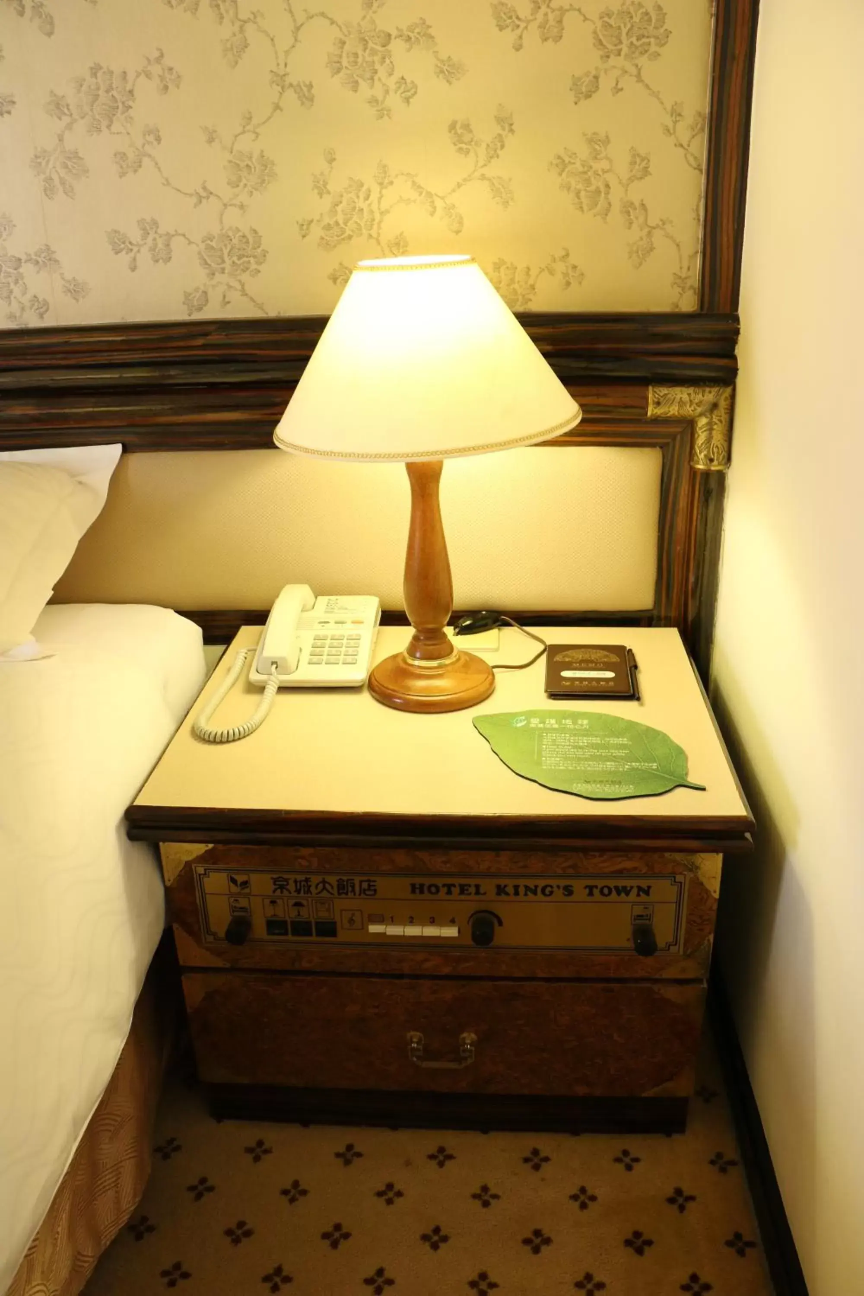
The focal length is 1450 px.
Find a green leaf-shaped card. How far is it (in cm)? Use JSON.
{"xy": [586, 752], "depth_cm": 147.0}
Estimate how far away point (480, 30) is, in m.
1.521
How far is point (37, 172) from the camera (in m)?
1.596
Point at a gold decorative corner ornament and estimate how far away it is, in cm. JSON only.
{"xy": [702, 420], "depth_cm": 163.5}
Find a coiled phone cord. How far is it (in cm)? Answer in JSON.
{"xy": [220, 699], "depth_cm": 158.4}
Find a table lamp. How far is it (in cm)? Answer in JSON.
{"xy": [425, 415], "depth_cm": 136.4}
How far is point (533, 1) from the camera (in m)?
1.508
